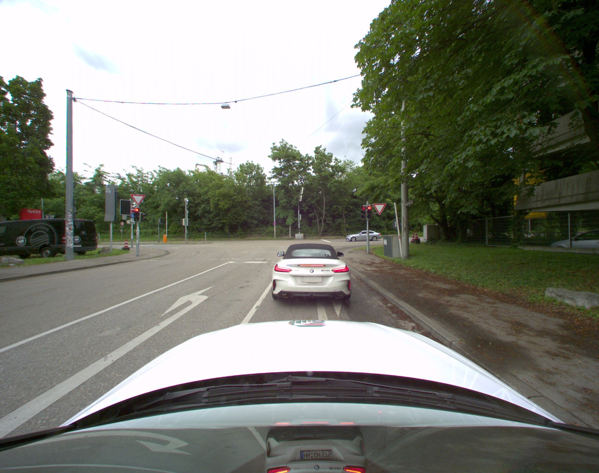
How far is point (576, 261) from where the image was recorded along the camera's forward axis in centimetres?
712

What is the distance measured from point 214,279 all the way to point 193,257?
813 centimetres

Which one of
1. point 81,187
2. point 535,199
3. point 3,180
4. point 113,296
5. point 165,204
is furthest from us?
point 81,187

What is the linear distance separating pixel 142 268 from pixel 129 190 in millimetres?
45493

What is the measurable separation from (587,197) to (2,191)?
34.8m

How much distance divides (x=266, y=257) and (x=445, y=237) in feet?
48.2

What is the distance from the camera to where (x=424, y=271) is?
8.07m

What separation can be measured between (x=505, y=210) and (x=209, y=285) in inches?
927

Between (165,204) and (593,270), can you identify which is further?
(165,204)

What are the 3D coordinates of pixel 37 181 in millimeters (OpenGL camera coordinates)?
(-22556, 4517, -18970)

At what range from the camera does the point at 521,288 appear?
510 centimetres

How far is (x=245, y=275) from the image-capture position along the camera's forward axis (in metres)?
8.22

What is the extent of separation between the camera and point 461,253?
37.0ft

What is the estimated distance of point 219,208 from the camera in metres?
38.3

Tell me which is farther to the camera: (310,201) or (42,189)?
(310,201)

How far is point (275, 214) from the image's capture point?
4073cm

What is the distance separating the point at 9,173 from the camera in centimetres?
1630

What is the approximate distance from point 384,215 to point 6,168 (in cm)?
4386

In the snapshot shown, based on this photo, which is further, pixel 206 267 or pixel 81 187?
pixel 81 187

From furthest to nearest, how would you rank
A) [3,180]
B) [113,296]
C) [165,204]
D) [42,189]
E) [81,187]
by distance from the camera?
[81,187] → [165,204] → [42,189] → [3,180] → [113,296]

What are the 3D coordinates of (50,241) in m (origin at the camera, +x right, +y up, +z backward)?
(-14.84, -0.36, -13.14)

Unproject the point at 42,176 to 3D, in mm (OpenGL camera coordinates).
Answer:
(-21429, 4771, -18408)

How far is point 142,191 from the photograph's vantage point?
44.1 m
